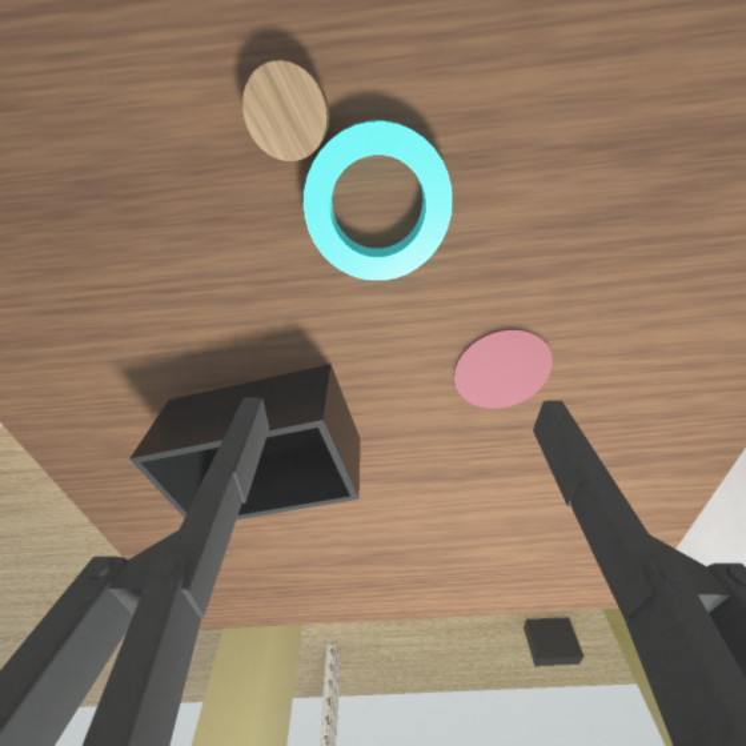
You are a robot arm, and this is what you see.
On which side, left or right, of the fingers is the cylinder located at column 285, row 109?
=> left
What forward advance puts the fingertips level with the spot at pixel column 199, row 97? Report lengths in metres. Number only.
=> 0.237
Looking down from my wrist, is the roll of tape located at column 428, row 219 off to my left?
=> nope
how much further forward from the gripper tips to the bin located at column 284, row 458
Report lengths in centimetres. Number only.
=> 21.3
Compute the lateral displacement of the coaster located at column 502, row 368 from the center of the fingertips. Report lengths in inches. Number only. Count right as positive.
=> 5.1
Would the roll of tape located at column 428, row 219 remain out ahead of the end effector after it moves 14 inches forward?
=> nope
